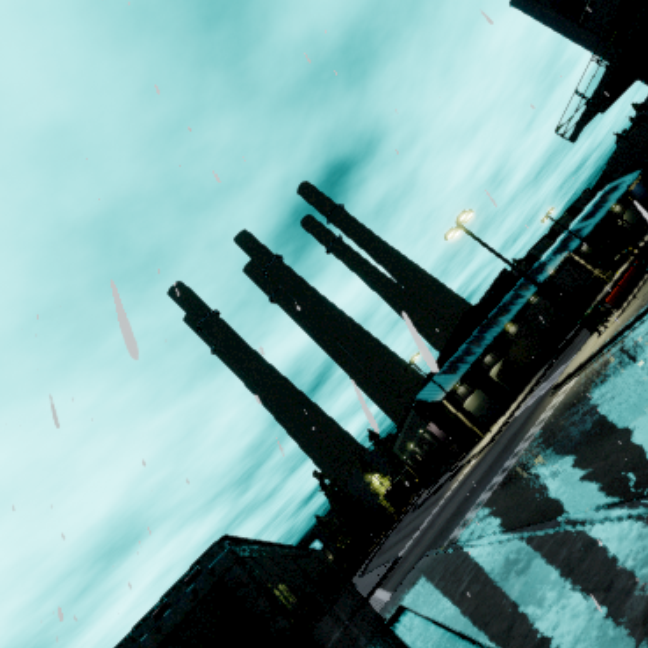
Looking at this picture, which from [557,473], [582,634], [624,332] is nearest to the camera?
[582,634]

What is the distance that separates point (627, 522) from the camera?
8.53 metres

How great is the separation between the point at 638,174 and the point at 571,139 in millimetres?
56332

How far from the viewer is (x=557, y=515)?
13.5m

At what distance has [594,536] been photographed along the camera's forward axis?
9.41m

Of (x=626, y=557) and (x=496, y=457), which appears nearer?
(x=626, y=557)

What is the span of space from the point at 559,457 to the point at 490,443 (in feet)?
99.4

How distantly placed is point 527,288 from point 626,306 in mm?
35078

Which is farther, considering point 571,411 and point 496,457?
point 496,457

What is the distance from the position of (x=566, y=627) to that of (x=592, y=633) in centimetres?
88

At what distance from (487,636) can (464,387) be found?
54115mm

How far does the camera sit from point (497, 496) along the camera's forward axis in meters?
23.9

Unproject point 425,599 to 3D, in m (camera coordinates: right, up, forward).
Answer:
(3.51, -8.98, 19.78)

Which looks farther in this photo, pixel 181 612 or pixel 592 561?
pixel 592 561

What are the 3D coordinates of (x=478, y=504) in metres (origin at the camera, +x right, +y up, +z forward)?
(7.43, -8.34, 27.30)

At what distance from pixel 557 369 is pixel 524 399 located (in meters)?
7.34

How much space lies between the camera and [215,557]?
4652mm

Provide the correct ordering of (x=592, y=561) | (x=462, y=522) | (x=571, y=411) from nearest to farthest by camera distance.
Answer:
1. (x=592, y=561)
2. (x=571, y=411)
3. (x=462, y=522)

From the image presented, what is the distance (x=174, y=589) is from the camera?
459cm

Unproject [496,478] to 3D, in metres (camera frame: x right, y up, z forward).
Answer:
(8.67, -7.47, 28.44)

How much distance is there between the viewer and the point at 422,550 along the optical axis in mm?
35152

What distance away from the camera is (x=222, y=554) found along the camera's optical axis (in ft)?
15.2

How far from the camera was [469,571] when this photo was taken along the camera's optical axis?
54.2 feet
